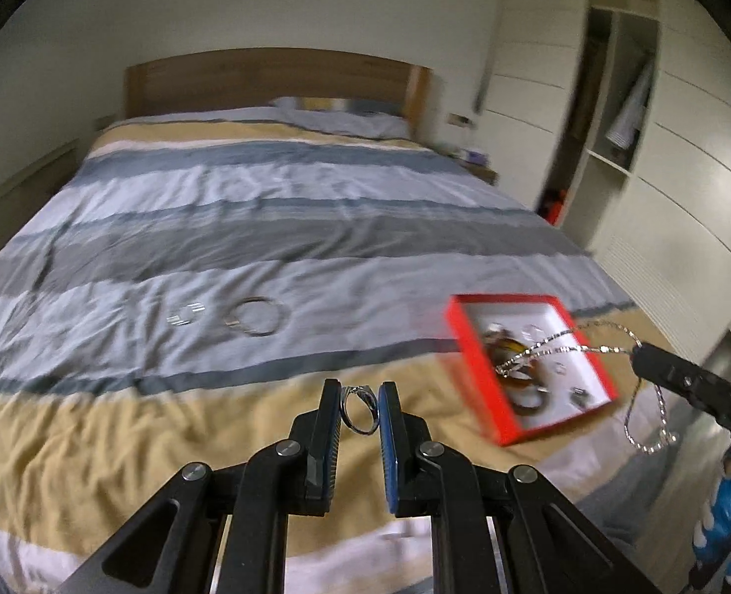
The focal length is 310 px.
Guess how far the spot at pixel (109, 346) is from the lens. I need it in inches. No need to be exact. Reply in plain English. Its depth is about 10 inches.
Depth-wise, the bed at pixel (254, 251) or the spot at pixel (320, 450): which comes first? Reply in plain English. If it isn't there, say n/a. The spot at pixel (320, 450) is in front.
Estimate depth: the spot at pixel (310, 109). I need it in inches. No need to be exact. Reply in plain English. Estimated at 57 inches.
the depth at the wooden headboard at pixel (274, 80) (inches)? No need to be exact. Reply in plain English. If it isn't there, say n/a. Roughly 53 inches from the viewpoint.
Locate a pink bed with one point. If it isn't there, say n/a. n/a
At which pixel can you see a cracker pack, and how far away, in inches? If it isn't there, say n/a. n/a
